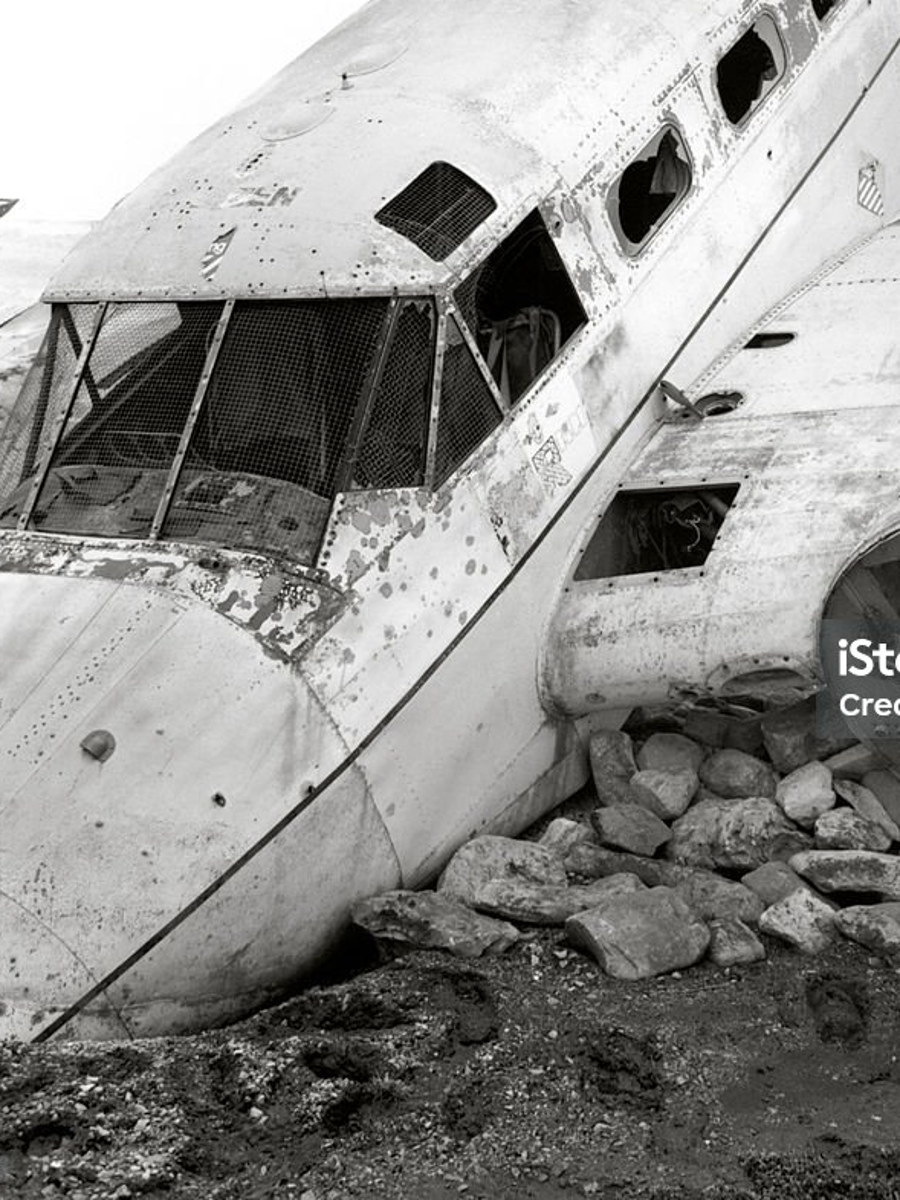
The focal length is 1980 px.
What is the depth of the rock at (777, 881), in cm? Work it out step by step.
Edges: (740, 878), (806, 885)
Physical size: about 24.1 cm
Size in pixels = sqrt((806 - 740)^2 + (885 - 878)^2) = 66 px
Distance from the camera = focal length * physical size / size in pixels = 1980 * 24.1 / 66 = 723.0 cm
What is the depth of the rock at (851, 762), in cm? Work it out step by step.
Edges: (832, 776), (873, 752)
Physical size: about 18.6 cm
Size in pixels = sqrt((873 - 832)^2 + (776 - 752)^2) = 48 px
Distance from the camera = focal length * physical size / size in pixels = 1980 * 18.6 / 48 = 767.2 cm
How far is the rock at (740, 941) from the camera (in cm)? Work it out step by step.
Edges: (708, 946), (765, 946)
Physical size: about 19.3 cm
Size in pixels = 765 - 708 = 57 px
Distance from the camera = focal length * physical size / size in pixels = 1980 * 19.3 / 57 = 670.4 cm
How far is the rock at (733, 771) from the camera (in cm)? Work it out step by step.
Edges: (698, 775), (775, 775)
Physical size: about 30.3 cm
Size in pixels = 775 - 698 = 77 px
Distance from the camera = focal length * physical size / size in pixels = 1980 * 30.3 / 77 = 779.1 cm
